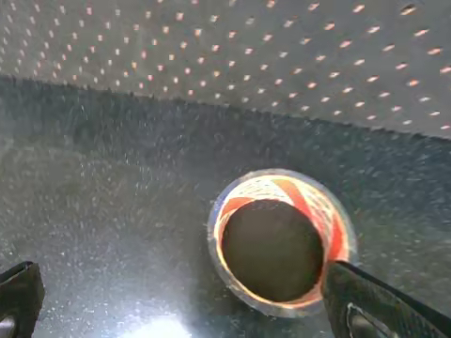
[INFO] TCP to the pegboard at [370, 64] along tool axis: 15.3cm
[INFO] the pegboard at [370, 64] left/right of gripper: Right
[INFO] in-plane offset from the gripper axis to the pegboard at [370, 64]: Right by 12.8cm and up by 3.9cm
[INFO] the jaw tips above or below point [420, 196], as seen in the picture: Below
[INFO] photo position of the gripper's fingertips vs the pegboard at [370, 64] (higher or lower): Lower
